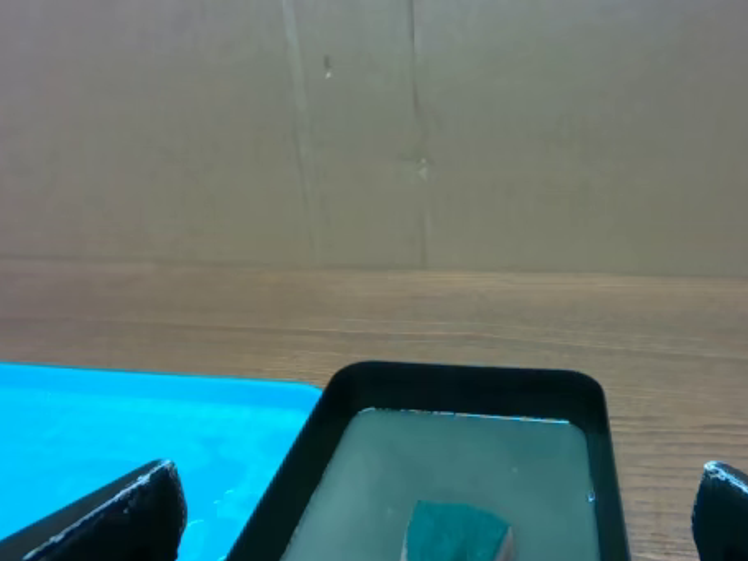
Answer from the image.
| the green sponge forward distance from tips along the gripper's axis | 11.4 centimeters |
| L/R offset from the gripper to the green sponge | right 1.0 centimeters |
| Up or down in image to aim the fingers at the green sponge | down |
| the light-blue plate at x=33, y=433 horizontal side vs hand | left |
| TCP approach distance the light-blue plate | 25.0 centimeters |
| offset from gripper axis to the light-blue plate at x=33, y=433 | left 31.0 centimeters, then down 19.4 centimeters |
